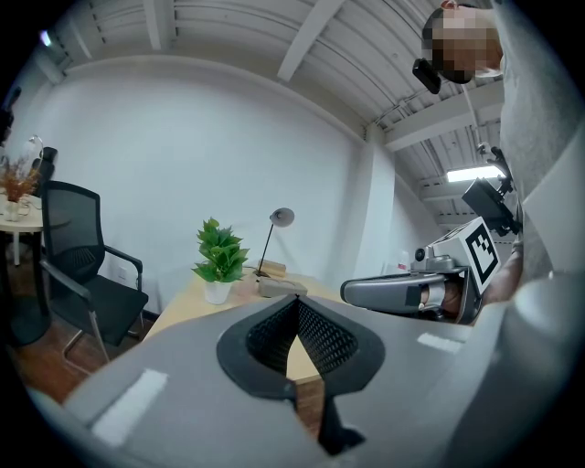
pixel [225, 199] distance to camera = 0.99 m.
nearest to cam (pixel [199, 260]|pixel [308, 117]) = Pixel [199, 260].
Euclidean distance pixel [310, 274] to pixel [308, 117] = 1.66 m.
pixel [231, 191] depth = 1.01 m.
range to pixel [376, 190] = 1.38 m.
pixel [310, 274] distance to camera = 1.32 m.
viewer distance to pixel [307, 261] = 1.31 m.
